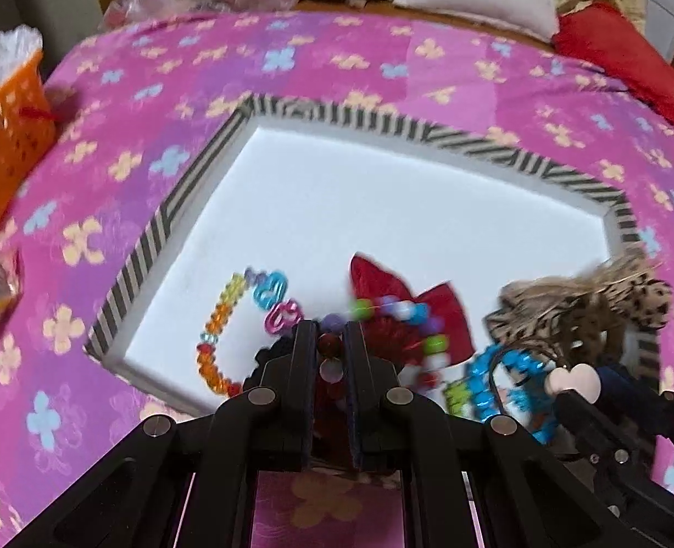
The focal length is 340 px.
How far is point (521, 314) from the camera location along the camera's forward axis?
177mm

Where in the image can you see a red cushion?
[622,57]

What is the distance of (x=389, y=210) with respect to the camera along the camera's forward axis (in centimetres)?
22.8

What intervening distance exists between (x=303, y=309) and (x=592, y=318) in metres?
0.176

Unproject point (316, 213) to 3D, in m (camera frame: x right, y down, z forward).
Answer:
(-0.014, -0.041, 0.226)

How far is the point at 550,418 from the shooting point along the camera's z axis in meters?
0.153

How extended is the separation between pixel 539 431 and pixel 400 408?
0.135 metres

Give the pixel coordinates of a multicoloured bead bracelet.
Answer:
(407,315)

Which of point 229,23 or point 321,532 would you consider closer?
point 321,532

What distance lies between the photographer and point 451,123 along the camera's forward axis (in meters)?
0.272

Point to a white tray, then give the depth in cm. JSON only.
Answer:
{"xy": [374, 200], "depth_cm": 23.2}

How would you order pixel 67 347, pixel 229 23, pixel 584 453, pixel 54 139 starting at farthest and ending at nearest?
1. pixel 229 23
2. pixel 54 139
3. pixel 67 347
4. pixel 584 453

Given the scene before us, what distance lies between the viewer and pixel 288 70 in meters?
0.330

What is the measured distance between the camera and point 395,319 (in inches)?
6.41

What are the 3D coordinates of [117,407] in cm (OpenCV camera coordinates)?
(-13.0, 8.3, 16.2)

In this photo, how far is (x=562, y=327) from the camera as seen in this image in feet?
0.545

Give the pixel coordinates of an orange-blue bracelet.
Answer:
(243,326)

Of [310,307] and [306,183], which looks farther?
[306,183]

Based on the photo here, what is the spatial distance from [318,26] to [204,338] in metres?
0.469

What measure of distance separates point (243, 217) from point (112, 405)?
0.153 meters

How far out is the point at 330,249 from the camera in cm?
21.3
